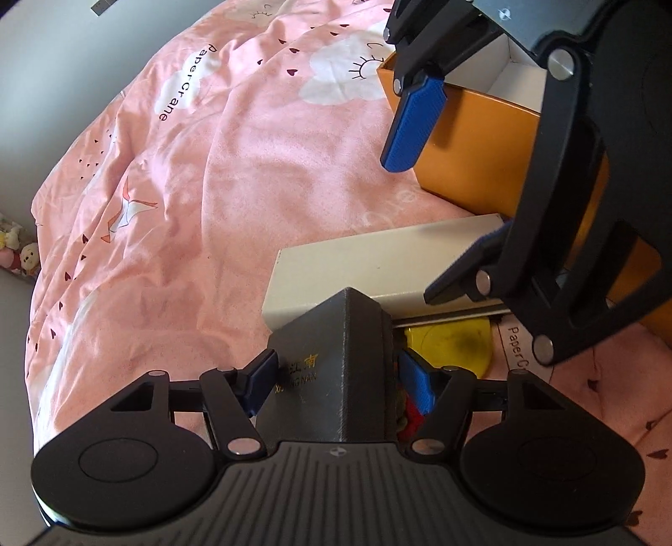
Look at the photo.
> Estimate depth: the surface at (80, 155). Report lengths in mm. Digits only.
594
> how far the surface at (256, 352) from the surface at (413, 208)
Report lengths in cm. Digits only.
14.9
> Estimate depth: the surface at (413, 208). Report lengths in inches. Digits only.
8.4
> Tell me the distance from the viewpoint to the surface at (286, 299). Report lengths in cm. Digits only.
17.9
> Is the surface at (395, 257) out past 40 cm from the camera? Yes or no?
No.
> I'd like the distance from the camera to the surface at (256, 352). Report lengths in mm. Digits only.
206
